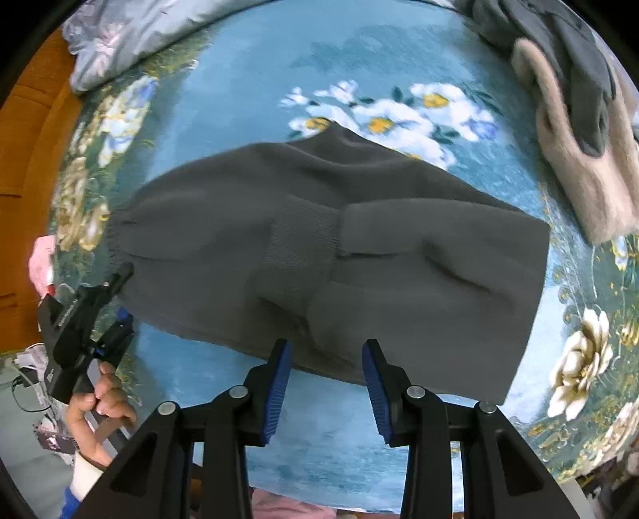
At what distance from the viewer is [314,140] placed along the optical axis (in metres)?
0.201

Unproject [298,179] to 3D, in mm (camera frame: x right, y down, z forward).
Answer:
(-22, -86, 198)

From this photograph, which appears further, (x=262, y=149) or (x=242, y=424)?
(x=262, y=149)

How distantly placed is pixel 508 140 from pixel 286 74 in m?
0.267

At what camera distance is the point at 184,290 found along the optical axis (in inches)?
8.29

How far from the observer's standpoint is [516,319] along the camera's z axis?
0.571ft

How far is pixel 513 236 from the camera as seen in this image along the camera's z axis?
156 mm

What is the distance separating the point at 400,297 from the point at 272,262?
4.07 inches

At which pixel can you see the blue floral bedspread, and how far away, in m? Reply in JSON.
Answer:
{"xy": [248, 100], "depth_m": 0.225}

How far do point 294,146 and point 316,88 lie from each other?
9.2 centimetres

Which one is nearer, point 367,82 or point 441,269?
point 441,269

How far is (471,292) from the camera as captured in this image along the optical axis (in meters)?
0.175

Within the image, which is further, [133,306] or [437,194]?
[133,306]

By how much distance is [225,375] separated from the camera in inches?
9.46

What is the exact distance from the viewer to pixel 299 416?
23.4 cm

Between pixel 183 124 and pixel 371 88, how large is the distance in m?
0.242

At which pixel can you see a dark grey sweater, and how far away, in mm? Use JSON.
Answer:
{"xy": [328, 255], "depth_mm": 187}

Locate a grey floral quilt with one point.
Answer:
[132, 36]

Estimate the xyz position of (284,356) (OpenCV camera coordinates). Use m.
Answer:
(-0.018, 0.034, 0.103)

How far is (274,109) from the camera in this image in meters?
0.221
